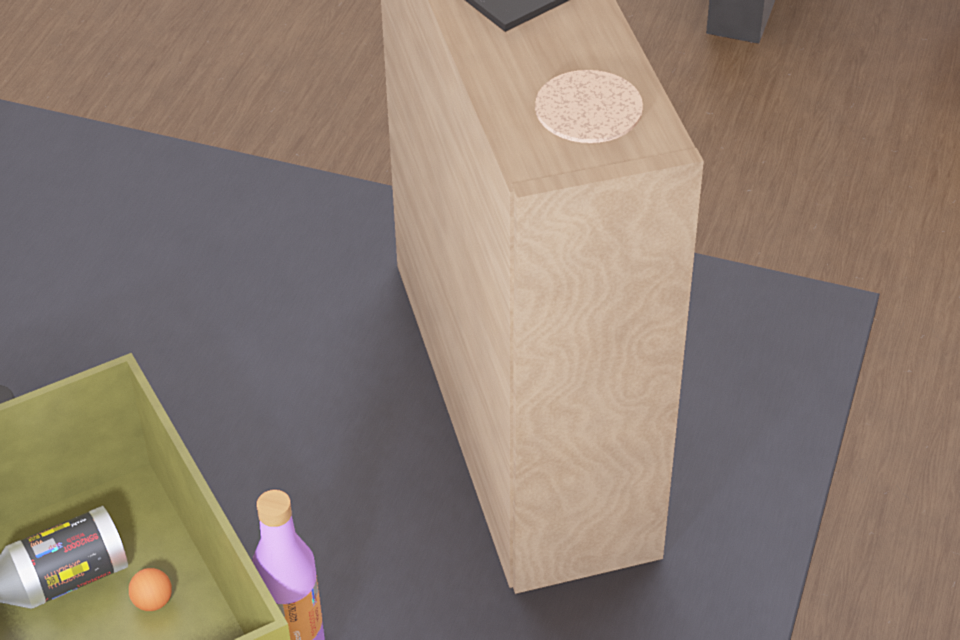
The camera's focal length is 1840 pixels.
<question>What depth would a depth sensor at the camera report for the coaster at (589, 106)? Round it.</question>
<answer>Around 1.5 metres.</answer>
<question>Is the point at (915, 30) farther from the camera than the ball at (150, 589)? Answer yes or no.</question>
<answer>yes</answer>
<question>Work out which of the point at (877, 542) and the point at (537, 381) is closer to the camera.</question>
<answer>Should be the point at (537, 381).</answer>
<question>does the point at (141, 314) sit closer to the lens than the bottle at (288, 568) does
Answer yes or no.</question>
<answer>no</answer>
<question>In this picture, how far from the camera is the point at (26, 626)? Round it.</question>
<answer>Estimated at 1.9 metres.</answer>
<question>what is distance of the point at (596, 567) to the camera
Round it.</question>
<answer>Approximately 1.9 metres.</answer>
